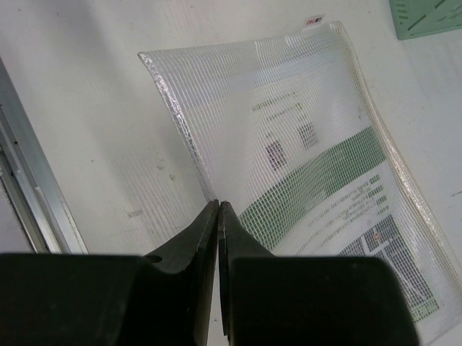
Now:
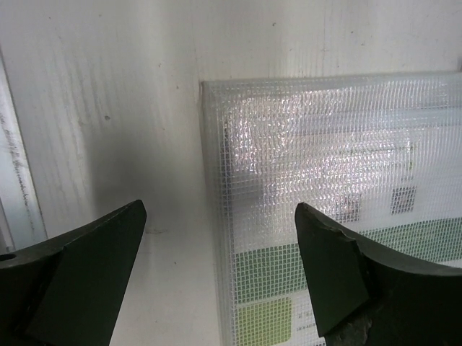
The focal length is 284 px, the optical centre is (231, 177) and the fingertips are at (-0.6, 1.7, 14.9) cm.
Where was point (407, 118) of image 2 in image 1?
[280, 71]
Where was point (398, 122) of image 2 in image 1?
[276, 75]
